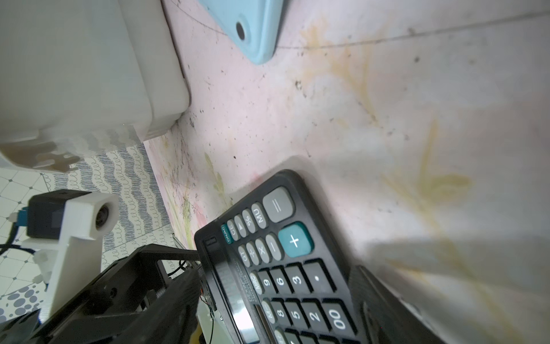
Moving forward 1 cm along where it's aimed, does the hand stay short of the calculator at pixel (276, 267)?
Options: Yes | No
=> Yes
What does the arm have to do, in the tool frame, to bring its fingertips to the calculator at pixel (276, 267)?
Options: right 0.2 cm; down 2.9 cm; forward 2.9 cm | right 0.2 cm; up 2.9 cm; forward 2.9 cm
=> right 0.2 cm; down 2.9 cm; forward 2.9 cm
